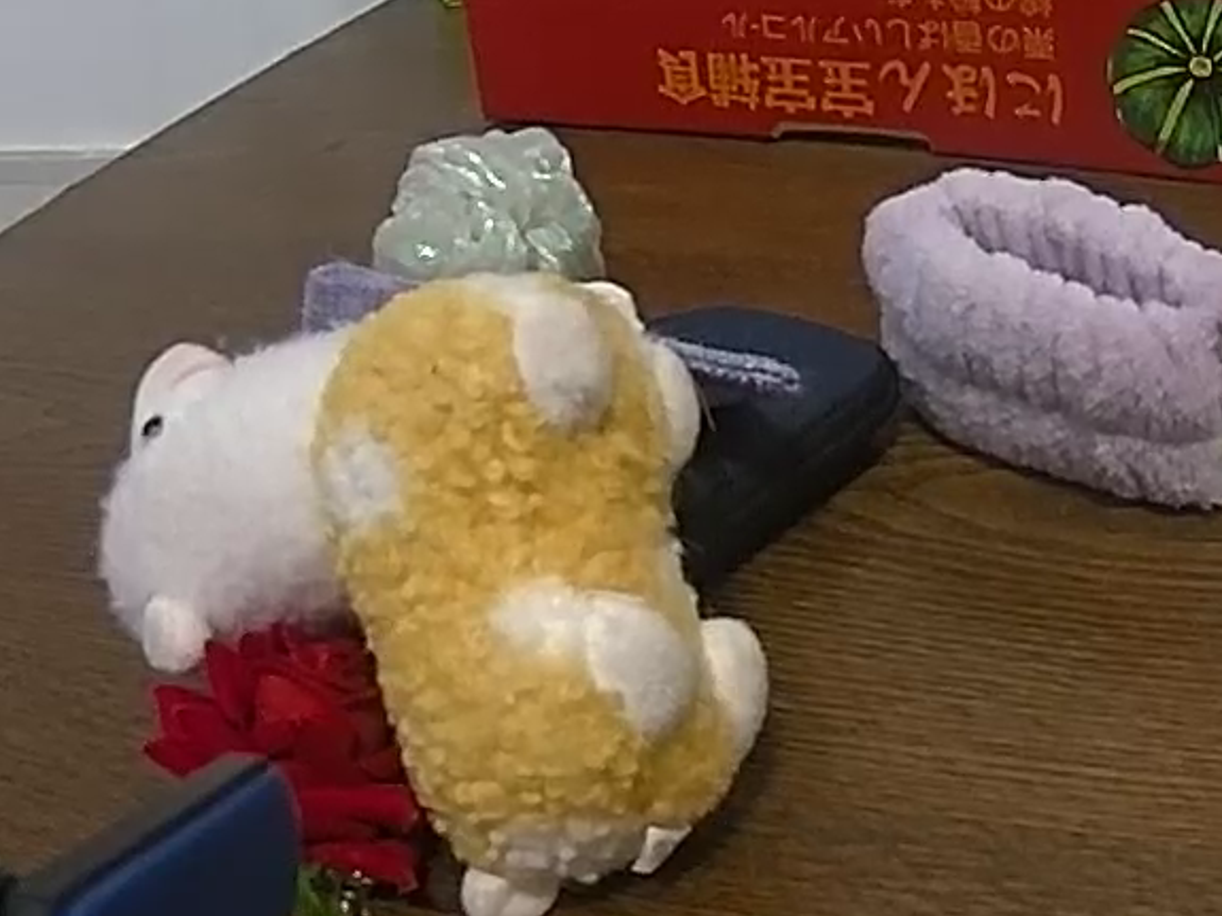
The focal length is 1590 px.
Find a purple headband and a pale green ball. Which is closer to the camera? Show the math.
Purple headband: pixel (1059, 328), depth ≈ 32.7 cm
Pale green ball: pixel (485, 200), depth ≈ 42.4 cm
Depths: 32.7 < 42.4
Closer: purple headband
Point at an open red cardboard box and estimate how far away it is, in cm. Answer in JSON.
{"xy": [921, 62], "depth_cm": 53.0}
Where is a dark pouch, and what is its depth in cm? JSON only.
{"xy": [783, 413], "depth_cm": 34.8}
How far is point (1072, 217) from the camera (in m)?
0.35
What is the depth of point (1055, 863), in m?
0.26
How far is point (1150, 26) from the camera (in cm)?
49.1
